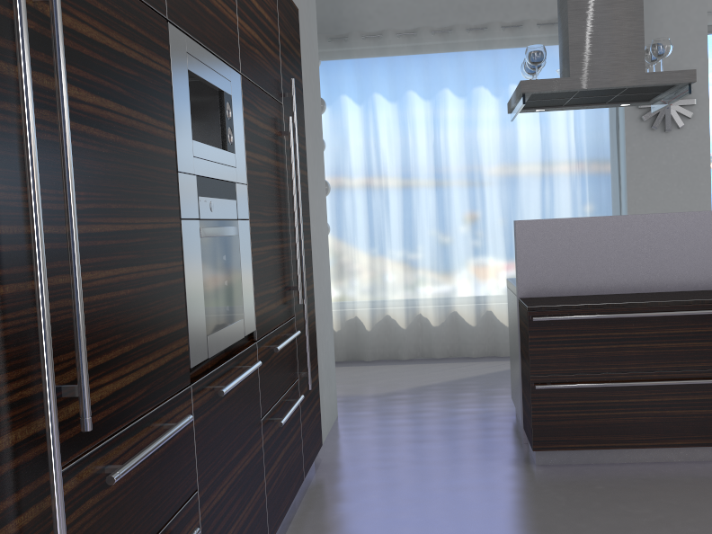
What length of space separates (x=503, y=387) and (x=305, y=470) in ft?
8.87

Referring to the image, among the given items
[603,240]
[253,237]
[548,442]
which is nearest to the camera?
[253,237]

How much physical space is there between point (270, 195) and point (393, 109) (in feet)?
14.2

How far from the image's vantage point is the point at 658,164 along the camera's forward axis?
23.6 ft

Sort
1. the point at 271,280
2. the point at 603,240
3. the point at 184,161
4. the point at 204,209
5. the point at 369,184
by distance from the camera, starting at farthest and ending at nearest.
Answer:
the point at 369,184, the point at 603,240, the point at 271,280, the point at 204,209, the point at 184,161

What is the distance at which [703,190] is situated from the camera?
7175 millimetres

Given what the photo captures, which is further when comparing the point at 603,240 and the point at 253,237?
the point at 603,240

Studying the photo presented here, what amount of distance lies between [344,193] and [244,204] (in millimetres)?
4722

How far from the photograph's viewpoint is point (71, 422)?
1520mm

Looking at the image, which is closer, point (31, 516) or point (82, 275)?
point (31, 516)

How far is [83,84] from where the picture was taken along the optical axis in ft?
5.39

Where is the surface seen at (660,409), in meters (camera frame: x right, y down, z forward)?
(1.57, 0.73, 4.06)

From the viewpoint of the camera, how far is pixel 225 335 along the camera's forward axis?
2.60 metres

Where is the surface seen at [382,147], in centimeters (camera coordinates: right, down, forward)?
(25, -113, 756)

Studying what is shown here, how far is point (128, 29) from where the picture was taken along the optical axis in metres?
1.90

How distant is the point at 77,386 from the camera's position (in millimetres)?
1484

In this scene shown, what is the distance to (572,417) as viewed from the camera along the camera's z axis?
13.5 ft

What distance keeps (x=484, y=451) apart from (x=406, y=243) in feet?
10.8

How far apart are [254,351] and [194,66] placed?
3.57ft

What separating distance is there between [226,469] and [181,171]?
3.15 ft

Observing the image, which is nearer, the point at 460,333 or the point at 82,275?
the point at 82,275

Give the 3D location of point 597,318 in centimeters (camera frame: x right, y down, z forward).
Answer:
(124, 27, 407)

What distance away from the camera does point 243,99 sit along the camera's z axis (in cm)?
299
